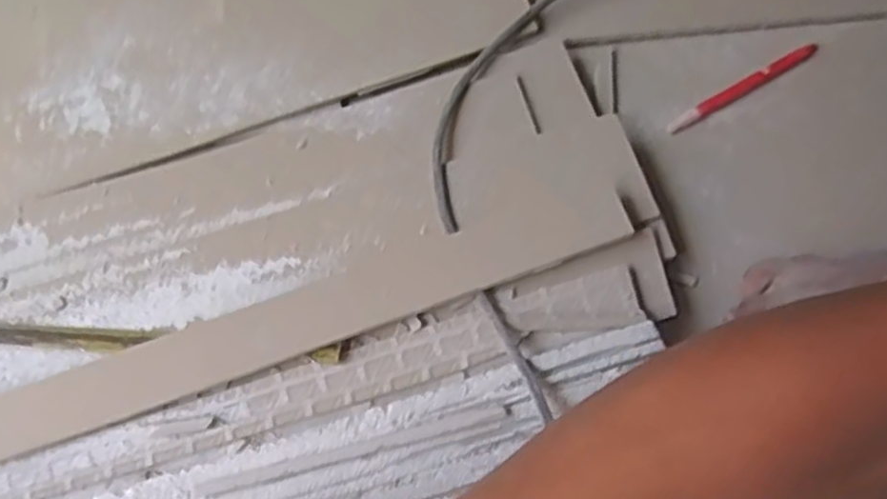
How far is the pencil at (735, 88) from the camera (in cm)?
54.2
